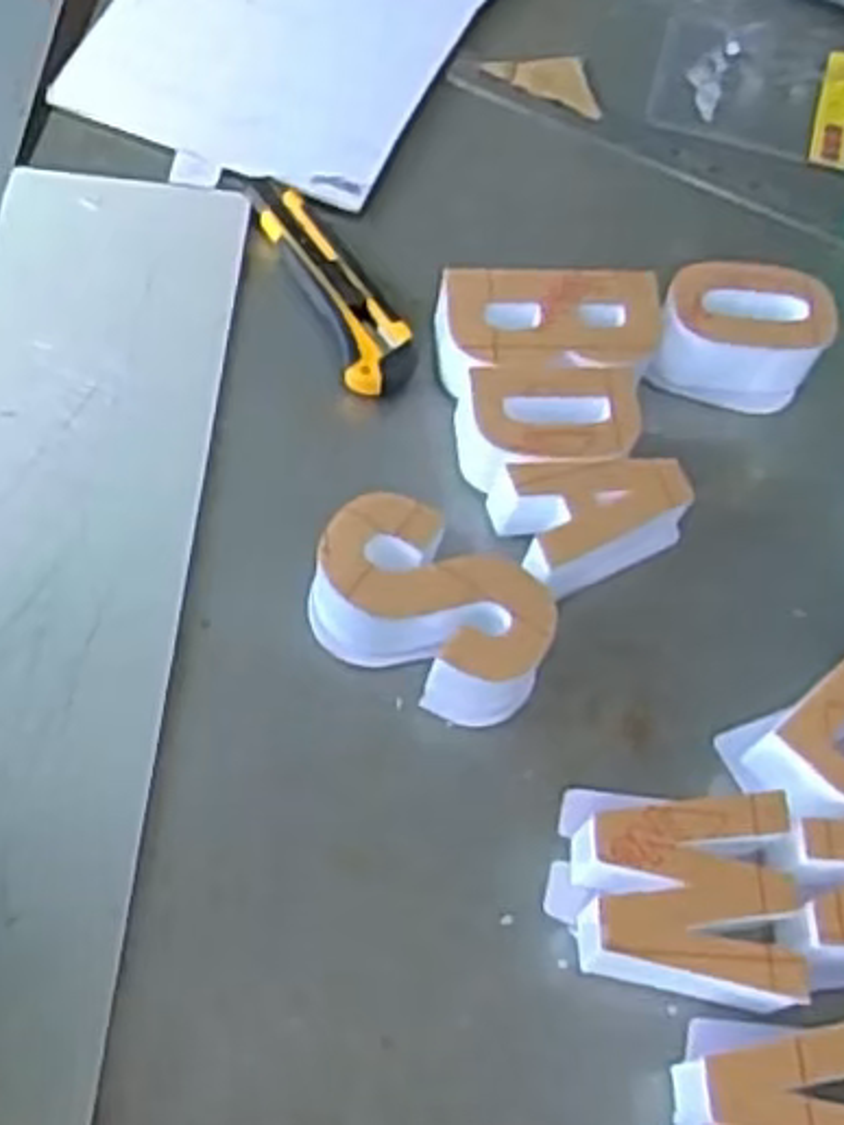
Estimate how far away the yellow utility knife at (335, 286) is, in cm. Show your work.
Opposite edges: (266, 178), (386, 397)
Actual size across the line of sight ≈ 13.5 cm
Size in the image = √((386 - 266)² + (397 - 178)²) = 250 px
Focal length ≈ 1280 px
Distance from the camera = focal length × actual size / size in the image = 1280 × 13.5 / 250 = 69.1 cm
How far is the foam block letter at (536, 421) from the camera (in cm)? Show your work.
Opposite edges: (453, 424), (641, 424)
Actual size across the line of sight ≈ 9.5 cm
Size in the image = 641 - 453 = 188 px
Distance from the camera = focal length × actual size / size in the image = 1280 × 9.5 / 188 = 64.7 cm
